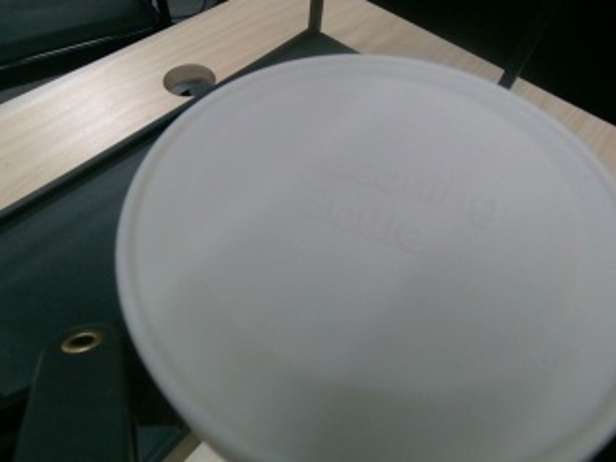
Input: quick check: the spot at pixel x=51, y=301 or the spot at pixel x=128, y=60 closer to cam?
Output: The spot at pixel x=51, y=301 and the spot at pixel x=128, y=60 differ in depth, and the closer of them is the spot at pixel x=51, y=301.
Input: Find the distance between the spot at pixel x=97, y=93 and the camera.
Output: Measured from the camera, the spot at pixel x=97, y=93 is 37.3 cm away.
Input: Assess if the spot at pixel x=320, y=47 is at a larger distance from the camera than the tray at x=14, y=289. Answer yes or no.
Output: yes
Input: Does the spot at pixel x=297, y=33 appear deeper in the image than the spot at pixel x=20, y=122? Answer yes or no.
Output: yes
